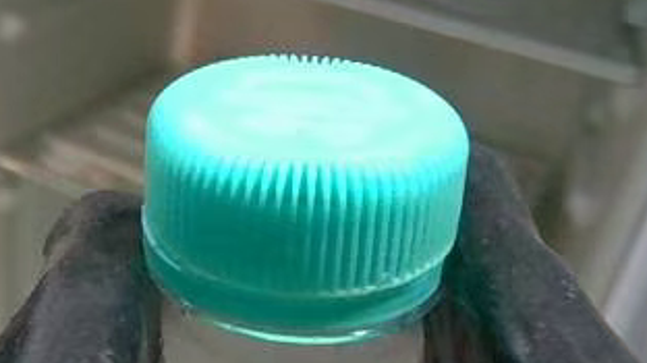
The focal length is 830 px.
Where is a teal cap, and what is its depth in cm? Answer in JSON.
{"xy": [303, 189], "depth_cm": 6.4}
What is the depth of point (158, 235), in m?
0.07
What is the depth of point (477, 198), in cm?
7.8
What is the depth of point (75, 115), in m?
0.66
